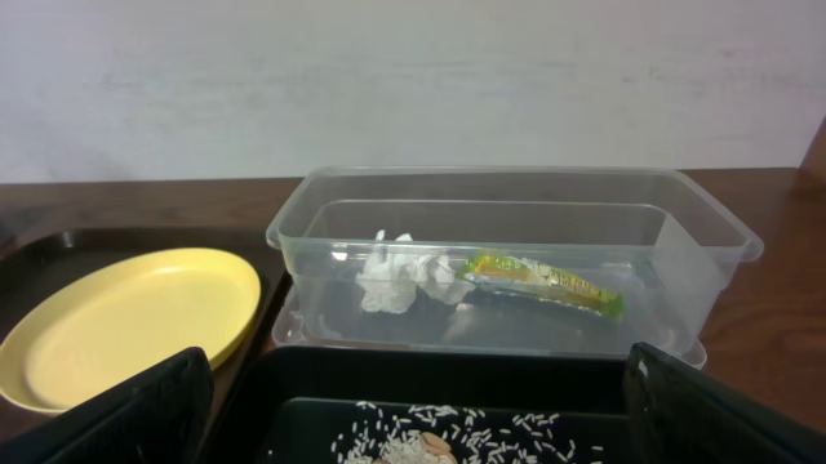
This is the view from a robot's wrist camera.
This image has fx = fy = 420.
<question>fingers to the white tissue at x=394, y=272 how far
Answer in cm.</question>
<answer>19</answer>
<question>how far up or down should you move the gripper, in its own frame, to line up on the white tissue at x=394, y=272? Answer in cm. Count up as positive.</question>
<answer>-7</answer>
